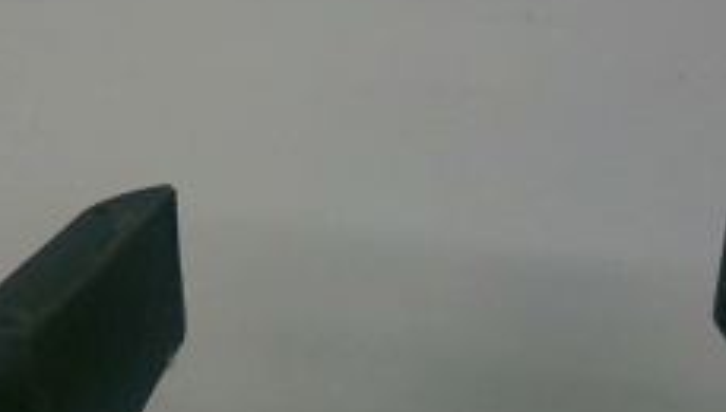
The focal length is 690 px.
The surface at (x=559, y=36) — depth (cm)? 21.7 cm
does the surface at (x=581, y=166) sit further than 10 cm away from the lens yes
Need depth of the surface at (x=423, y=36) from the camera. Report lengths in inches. 8.9 in
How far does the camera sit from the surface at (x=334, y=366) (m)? 0.166 m
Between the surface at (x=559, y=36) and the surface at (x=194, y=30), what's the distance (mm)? 126 mm
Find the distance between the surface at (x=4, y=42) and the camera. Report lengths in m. 0.256 m
